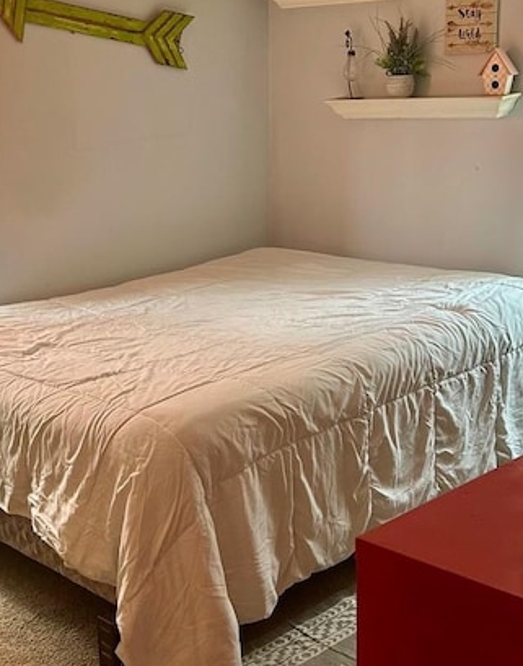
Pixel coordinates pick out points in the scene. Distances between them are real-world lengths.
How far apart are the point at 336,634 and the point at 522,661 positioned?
1735 mm

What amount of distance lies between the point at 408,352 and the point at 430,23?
1.68 m

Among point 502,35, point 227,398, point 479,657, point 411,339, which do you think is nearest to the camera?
point 479,657

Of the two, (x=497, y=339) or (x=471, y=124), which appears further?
(x=471, y=124)

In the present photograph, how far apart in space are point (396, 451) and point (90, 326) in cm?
112

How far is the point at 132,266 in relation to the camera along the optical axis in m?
4.36

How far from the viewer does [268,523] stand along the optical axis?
268 cm

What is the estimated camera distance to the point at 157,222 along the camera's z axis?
14.5 feet

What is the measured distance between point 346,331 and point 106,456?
3.39ft

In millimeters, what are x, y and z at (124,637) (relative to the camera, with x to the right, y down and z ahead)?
(-332, 734, 2469)

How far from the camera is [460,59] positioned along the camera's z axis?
13.5ft

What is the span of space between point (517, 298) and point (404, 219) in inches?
35.4

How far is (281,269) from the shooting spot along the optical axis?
4319 mm

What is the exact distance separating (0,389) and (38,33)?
161 centimetres

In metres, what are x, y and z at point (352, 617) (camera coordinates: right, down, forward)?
(0.26, 0.82, 2.98)

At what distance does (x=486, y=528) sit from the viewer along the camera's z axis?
1399 mm

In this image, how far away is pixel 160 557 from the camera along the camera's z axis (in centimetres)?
245

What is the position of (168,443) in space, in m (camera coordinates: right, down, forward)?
(-0.23, 0.27, 2.48)

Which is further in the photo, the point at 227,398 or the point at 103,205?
the point at 103,205

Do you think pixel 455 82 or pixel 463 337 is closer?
pixel 463 337

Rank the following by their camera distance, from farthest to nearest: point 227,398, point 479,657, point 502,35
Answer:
point 502,35 > point 227,398 > point 479,657

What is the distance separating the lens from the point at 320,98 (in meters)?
4.62

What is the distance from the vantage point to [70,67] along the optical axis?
3957 millimetres
